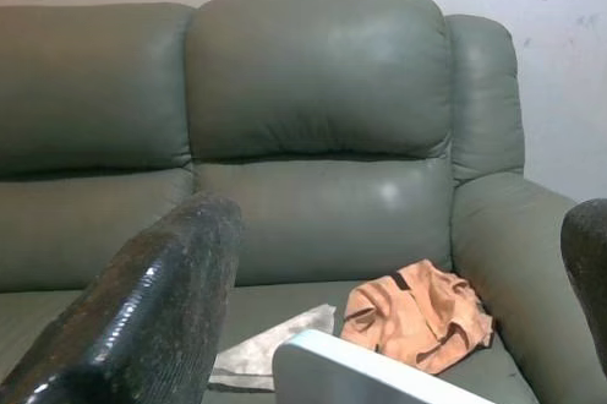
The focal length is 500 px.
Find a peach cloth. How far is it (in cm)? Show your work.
Location: (413, 316)
Opposite edges: (355, 288), (491, 342)
Size in the image = sqrt((491 - 355)^2 + (342 - 288)^2) = 146 px
Real size ≈ 24.2 cm
Distance from the camera = focal length * real size / size in the image = 500 * 24.2 / 146 = 82.9 cm
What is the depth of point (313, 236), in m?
0.959
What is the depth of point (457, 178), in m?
1.036
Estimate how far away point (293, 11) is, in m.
0.998
